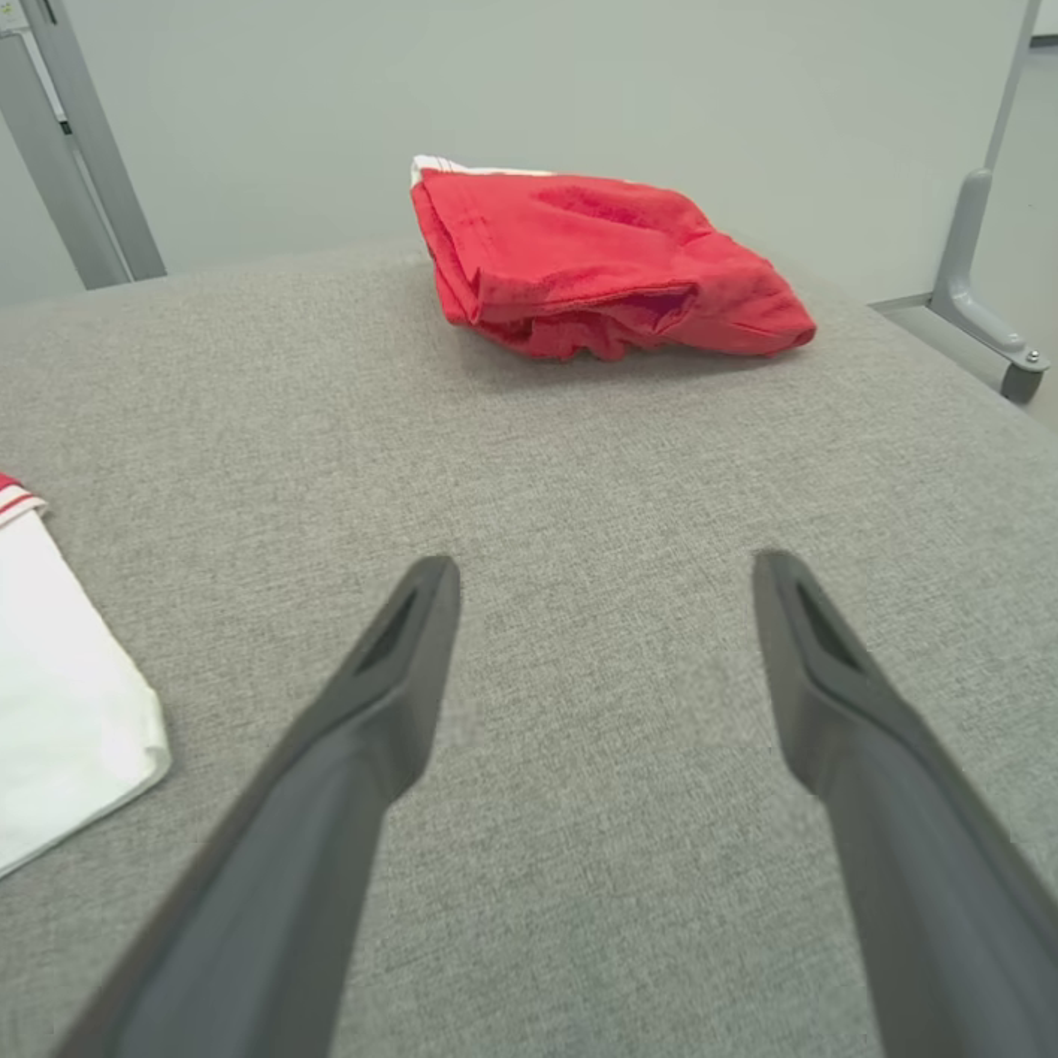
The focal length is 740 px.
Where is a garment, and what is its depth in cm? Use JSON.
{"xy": [583, 260], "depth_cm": 28.6}
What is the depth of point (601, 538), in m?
0.23
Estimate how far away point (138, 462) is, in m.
0.26
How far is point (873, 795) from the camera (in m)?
0.07
